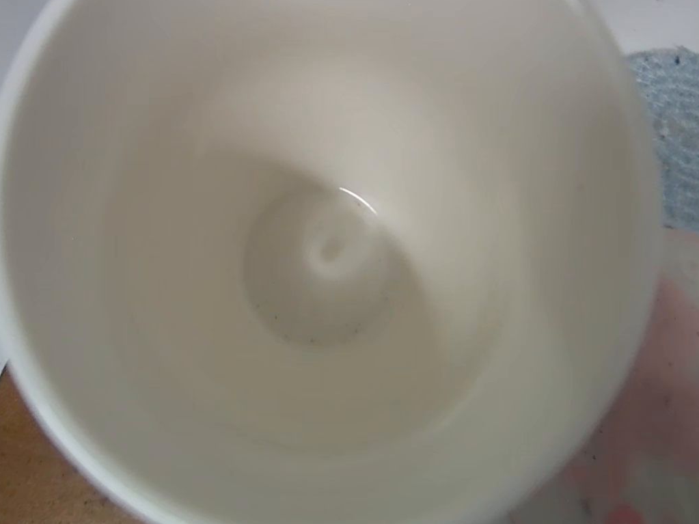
Operator: Is the surface at (671, 298) less than 100 millimeters out from the lens? Return JSON.
Robot: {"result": false}
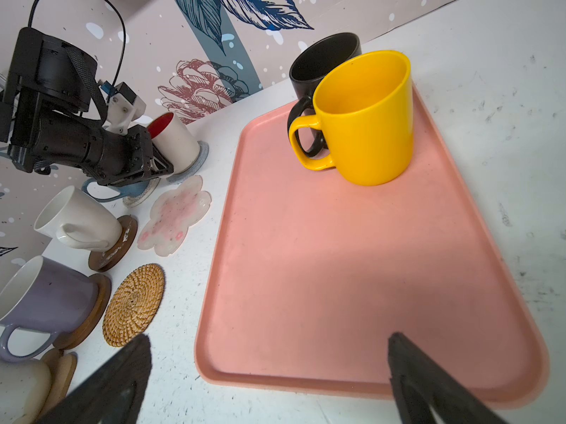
Operator: Is the lavender cup at (41, 294) less than 530 millimeters out from the lens? Return JSON.
Robot: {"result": true}
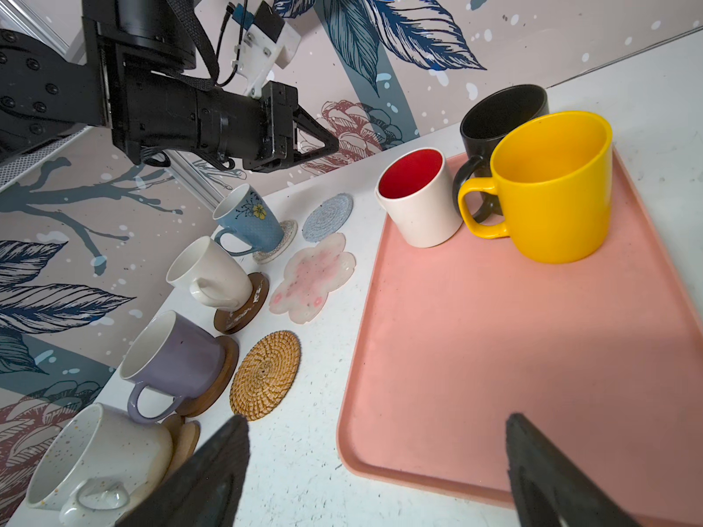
Operator: Is the speckled cream cup at (93, 456) less than 700 millimeters out from the lens? Return JSON.
Robot: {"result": true}
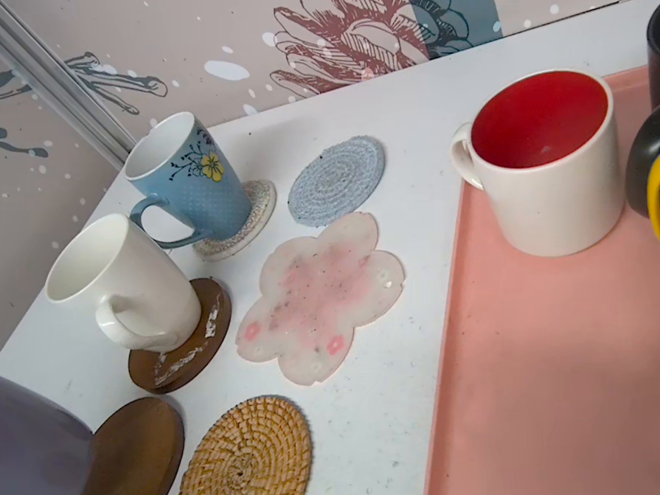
Operator: Is the bare brown disc coaster at (134, 468) less than 210 millimeters out from the lens? Return JSON.
Robot: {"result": false}
